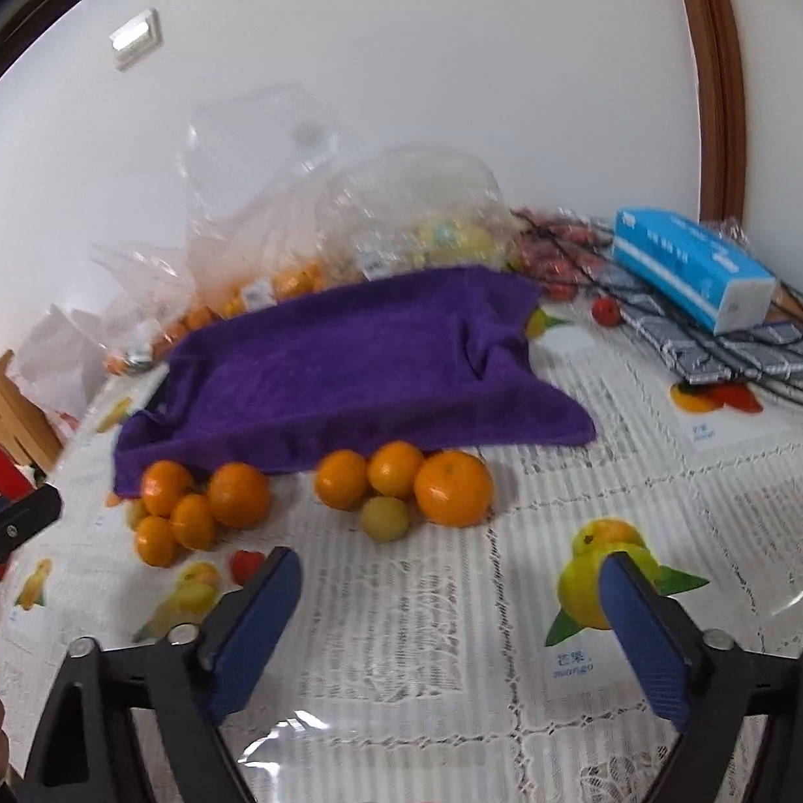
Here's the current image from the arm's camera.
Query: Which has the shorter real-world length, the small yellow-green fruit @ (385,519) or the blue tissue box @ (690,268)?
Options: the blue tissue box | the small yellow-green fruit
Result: the small yellow-green fruit
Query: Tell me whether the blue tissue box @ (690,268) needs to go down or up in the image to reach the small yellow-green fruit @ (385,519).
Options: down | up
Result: down
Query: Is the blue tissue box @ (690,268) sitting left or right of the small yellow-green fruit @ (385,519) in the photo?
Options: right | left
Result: right
